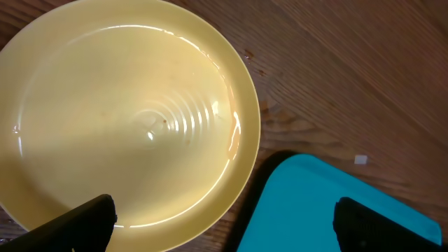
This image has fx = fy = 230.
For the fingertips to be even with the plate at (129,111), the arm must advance 9.4 cm.
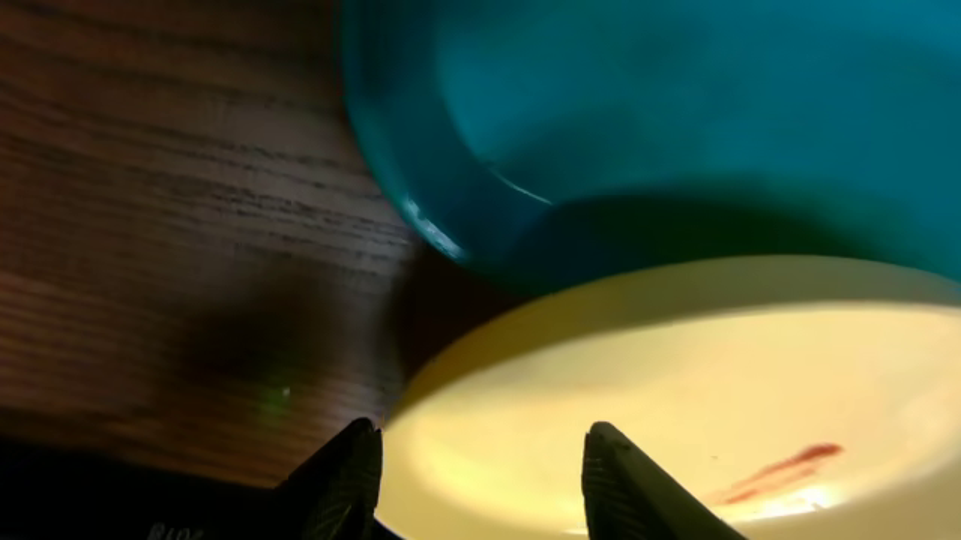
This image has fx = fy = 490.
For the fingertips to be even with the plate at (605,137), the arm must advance 3.3 cm.
